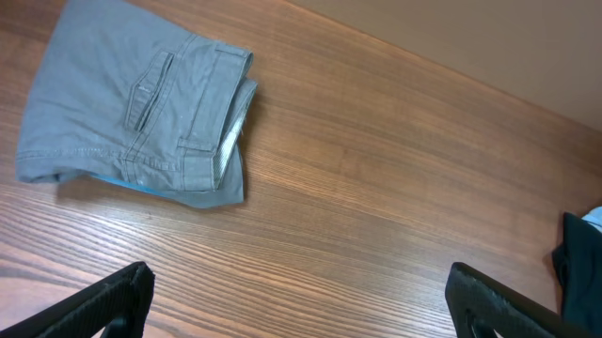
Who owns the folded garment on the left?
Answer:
Can't tell from the photo.
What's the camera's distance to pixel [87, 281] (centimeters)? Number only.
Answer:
38.4
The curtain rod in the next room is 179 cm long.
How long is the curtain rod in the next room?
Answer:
The curtain rod is 179 cm long.
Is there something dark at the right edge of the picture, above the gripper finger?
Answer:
Yes, a dark item is partly visible at the right edge.
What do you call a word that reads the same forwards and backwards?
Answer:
A palindrome
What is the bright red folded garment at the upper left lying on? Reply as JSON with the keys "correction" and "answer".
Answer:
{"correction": "The folded garment is grey-blue, not bright red", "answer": "a brown wood-grain surface"}
